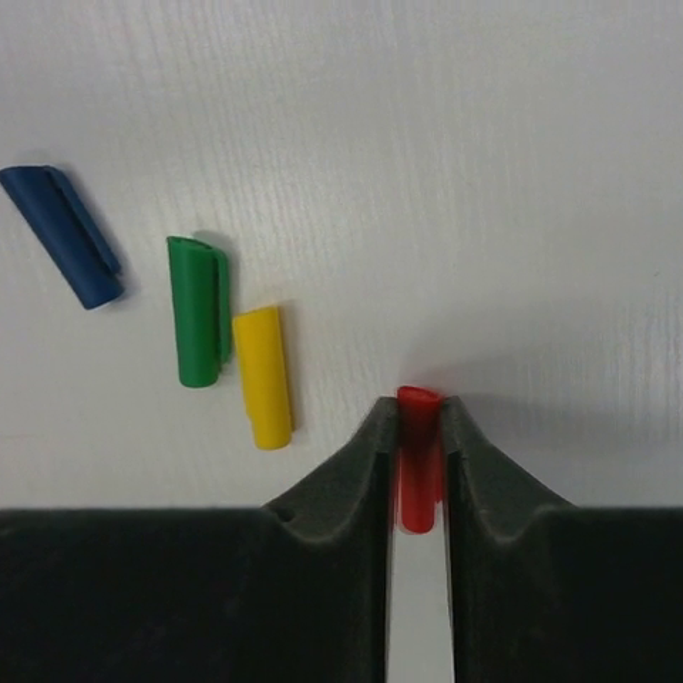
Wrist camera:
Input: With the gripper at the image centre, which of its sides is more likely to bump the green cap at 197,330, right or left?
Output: Left.
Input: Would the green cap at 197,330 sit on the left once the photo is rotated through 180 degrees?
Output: No.
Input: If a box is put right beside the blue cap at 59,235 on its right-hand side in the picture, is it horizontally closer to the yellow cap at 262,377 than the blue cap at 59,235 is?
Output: Yes.
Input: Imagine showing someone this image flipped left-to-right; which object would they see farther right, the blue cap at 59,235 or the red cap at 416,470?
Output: The blue cap.
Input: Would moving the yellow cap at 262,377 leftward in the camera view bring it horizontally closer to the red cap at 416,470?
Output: No.
